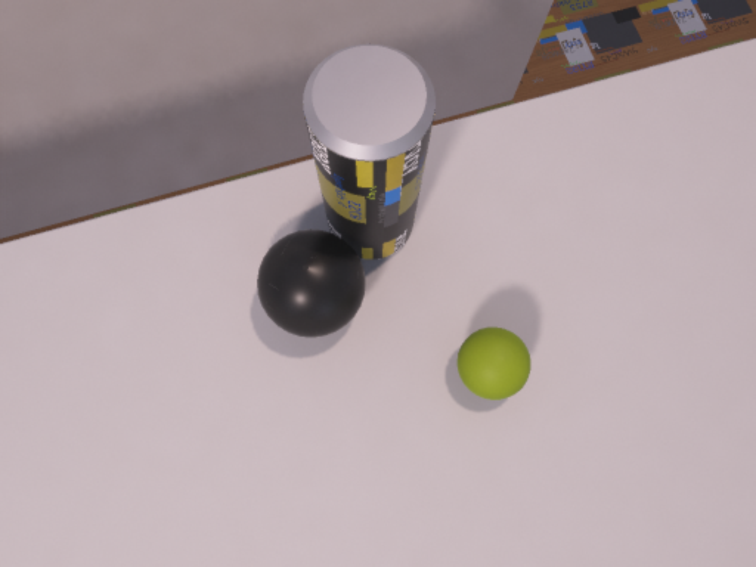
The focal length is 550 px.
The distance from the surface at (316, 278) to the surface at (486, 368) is 9.9 cm.
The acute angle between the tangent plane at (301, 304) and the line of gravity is 52°.
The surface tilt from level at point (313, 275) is 11°.
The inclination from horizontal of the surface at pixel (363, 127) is 0°.
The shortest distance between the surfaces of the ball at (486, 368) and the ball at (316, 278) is 6.0 cm.
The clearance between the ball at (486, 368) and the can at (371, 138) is 6.7 cm.
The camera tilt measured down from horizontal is 75°.
